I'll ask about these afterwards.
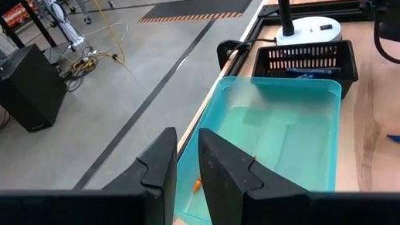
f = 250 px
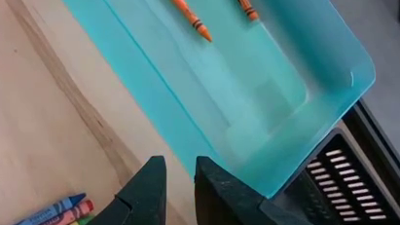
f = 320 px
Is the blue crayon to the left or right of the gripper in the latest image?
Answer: Left.
